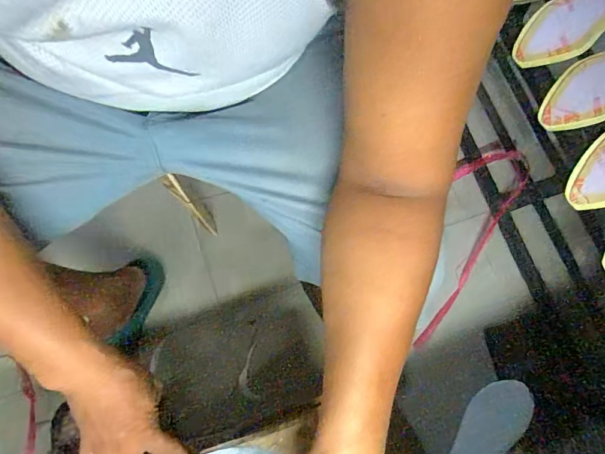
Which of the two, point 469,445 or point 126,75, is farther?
point 469,445

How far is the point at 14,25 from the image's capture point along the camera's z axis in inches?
10.81

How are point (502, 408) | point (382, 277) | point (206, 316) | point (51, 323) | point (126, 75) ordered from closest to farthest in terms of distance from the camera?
point (382, 277) < point (126, 75) < point (51, 323) < point (502, 408) < point (206, 316)

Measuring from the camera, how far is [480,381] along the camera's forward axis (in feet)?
2.73

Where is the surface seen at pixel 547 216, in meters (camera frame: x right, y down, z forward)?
(0.525, -0.022, 0.825)

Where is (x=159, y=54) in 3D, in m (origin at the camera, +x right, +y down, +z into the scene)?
(-0.097, -0.118, 0.304)

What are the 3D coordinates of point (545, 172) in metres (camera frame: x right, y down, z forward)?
(0.513, -0.115, 0.815)

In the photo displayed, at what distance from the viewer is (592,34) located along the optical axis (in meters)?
0.61

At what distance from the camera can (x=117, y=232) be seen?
0.92 meters

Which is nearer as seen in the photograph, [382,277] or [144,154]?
[382,277]

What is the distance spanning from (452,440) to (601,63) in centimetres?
75.7

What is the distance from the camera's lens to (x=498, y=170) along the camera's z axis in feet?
2.87

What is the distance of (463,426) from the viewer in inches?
32.18

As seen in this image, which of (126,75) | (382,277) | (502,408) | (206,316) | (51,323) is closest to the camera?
(382,277)

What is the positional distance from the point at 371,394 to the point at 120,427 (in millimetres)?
270

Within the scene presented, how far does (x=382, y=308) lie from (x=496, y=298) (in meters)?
0.68

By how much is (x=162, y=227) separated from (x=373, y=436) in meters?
0.76

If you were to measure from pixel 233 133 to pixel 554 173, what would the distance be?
70.1 centimetres

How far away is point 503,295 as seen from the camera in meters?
0.85

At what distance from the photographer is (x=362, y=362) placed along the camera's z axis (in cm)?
30.1

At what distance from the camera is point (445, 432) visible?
2.764 ft

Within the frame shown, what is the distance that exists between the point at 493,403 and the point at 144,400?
0.69 m

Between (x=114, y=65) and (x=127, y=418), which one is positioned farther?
(x=127, y=418)
